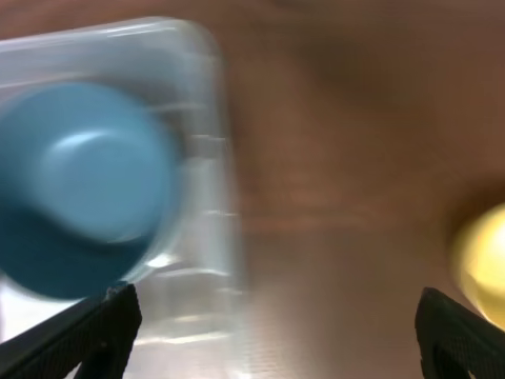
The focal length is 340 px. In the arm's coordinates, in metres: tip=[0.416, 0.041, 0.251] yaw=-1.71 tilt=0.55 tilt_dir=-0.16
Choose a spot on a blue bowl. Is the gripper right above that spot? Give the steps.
Blue bowl: at (76, 179)
Going straight down, the gripper lands at: (270, 251)
Offset right in the image ≈ -0.184 m
Offset up in the image ≈ 0.068 m
Image right, in the arm's axes = (cos(yaw), sin(yaw)) = (cos(-1.71), sin(-1.71)) = (-0.139, -0.990)
Image up, in the arm's axes = (-sin(yaw), cos(yaw)) = (0.990, -0.139)
Move = offset right × image right + offset up × image up = -0.184 × (-0.139, -0.990) + 0.068 × (0.990, -0.139) = (0.093, 0.173) m
Goal = tip + move = (0.416, 0.041) + (0.093, 0.173) = (0.509, 0.214) m
Length of the move = √(0.093² + 0.173²) = 0.196 m
Lined up (within 0.02 m)? 0.196 ≥ 0.02, so no
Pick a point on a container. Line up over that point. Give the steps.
Container: at (145, 56)
Going straight down, the gripper lands at: (270, 251)
Offset right in the image ≈ -0.137 m
Offset up in the image ≈ 0.208 m
Image right, in the arm's axes = (cos(yaw), sin(yaw)) = (cos(-1.71), sin(-1.71)) = (-0.139, -0.990)
Image up, in the arm's axes = (-sin(yaw), cos(yaw)) = (0.990, -0.139)
Move = offset right × image right + offset up × image up = -0.137 × (-0.139, -0.990) + 0.208 × (0.990, -0.139) = (0.225, 0.107) m
Goal = tip + move = (0.416, 0.041) + (0.225, 0.107) = (0.641, 0.148) m
Length of the move = √(0.225² + 0.107²) = 0.249 m
Lined up to begin with (within 0.02 m)? 0.249 ≥ 0.02, so no
